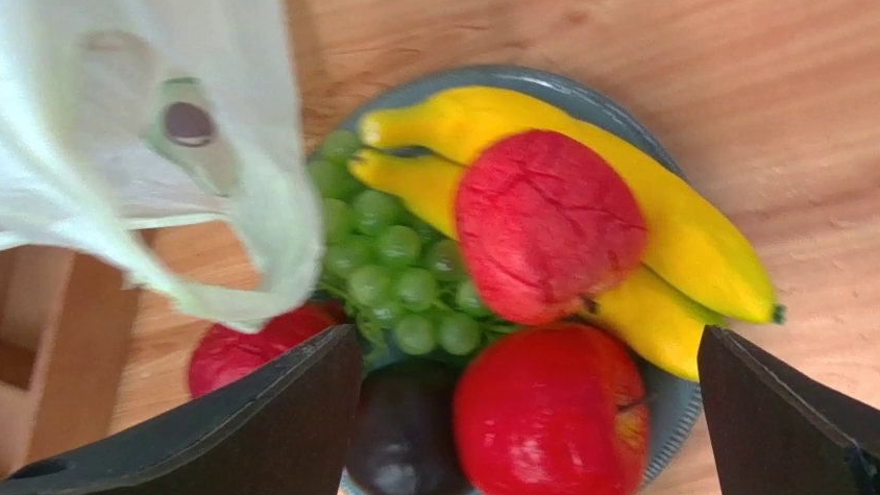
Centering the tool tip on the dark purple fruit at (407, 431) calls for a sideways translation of 0.05 m left.
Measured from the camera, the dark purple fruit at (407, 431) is 0.27 m away.
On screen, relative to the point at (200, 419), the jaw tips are higher.
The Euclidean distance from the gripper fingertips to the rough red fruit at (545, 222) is 0.07 m.
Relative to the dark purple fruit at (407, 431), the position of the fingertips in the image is higher.
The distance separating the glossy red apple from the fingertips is 0.09 m.
